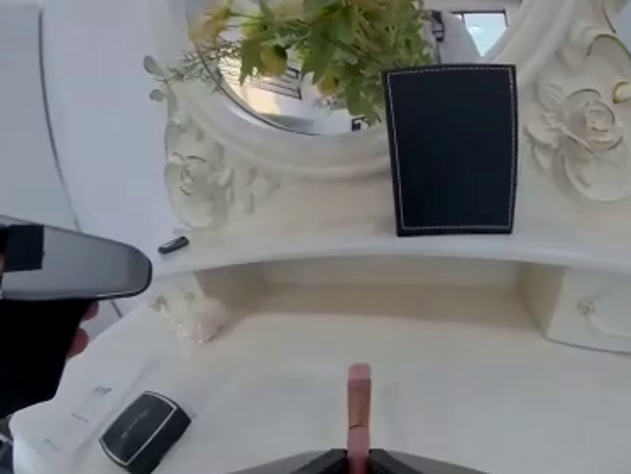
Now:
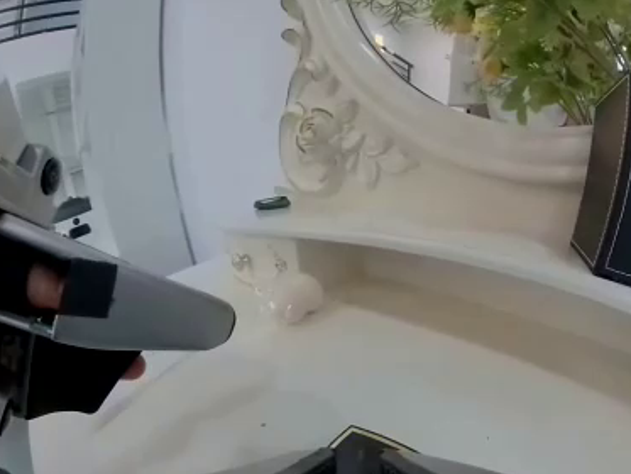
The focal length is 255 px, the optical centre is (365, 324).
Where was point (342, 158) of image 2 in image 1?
[221, 193]
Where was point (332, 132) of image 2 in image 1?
[207, 174]
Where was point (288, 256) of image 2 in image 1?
[193, 288]
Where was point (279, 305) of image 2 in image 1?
[192, 329]
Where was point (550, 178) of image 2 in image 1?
[379, 167]
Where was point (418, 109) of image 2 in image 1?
[266, 140]
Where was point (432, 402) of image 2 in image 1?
[314, 365]
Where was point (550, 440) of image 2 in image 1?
[409, 367]
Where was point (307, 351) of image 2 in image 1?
[220, 357]
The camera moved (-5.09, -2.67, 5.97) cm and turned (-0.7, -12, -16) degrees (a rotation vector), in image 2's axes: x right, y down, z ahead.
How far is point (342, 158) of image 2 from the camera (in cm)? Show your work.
In image 1: (221, 193)
Lens distortion: too large to triangulate
Depth by eye ~ 29.4 cm
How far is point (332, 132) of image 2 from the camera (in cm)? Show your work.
In image 1: (207, 174)
Lens distortion: too large to triangulate
Depth by eye ~ 27.7 cm
